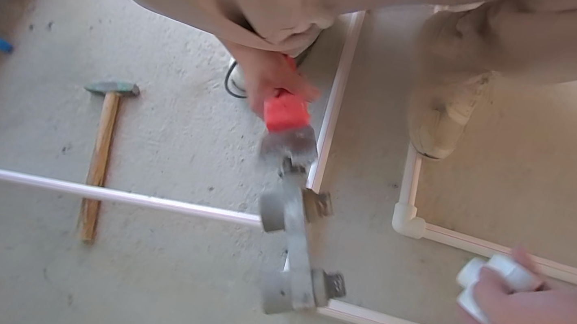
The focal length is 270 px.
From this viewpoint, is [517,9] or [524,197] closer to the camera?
[517,9]

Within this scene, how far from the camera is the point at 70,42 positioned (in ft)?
2.02

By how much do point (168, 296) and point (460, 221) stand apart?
20.64 inches

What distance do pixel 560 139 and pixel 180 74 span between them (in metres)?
0.77

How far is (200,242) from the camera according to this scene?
1.605 feet

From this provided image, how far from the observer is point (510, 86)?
53.5 centimetres

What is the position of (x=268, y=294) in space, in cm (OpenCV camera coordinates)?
(-3.3, 21.9, 45.1)

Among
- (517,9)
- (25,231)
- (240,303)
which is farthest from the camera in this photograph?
(25,231)

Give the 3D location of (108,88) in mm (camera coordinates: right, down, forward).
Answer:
(-363, -148, 562)

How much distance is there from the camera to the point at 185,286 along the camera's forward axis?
0.47m

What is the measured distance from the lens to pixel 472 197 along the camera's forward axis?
0.50 m

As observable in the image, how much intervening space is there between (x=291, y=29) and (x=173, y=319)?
474 millimetres

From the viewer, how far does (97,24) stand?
632 millimetres

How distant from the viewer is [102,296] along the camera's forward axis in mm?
470

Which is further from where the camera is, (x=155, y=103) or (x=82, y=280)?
(x=155, y=103)

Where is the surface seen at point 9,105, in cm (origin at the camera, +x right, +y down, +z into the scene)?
(-57.6, -11.8, 57.8)

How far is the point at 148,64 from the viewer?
598mm

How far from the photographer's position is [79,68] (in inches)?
23.49

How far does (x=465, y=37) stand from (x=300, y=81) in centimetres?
25.3

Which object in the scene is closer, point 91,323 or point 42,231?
point 91,323

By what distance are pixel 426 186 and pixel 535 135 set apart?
239mm

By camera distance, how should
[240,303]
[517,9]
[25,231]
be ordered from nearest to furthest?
[517,9]
[240,303]
[25,231]

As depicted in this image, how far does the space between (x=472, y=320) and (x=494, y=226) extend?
0.977 ft
